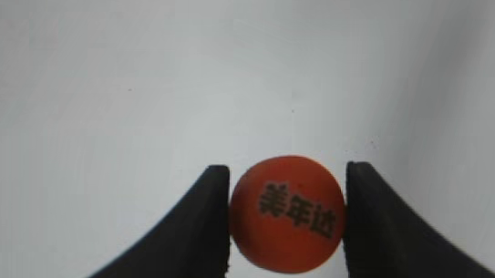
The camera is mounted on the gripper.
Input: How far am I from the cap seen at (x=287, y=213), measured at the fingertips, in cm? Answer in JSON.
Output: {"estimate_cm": 1.7}
